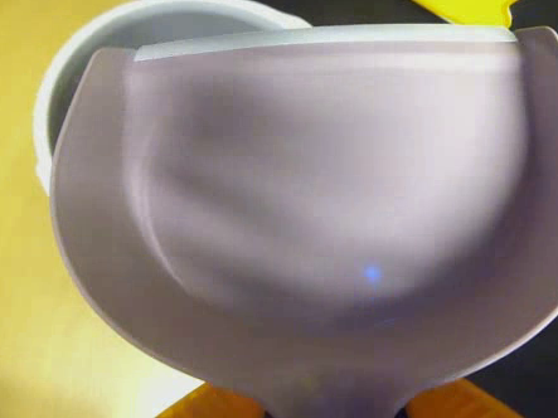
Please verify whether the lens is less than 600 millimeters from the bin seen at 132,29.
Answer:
Yes.
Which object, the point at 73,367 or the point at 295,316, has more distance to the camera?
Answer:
The point at 73,367.
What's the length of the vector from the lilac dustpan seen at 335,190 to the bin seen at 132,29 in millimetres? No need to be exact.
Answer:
224 millimeters.
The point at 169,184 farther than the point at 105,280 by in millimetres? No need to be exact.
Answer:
35 millimeters.
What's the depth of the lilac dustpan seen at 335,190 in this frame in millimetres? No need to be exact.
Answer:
162 millimeters.
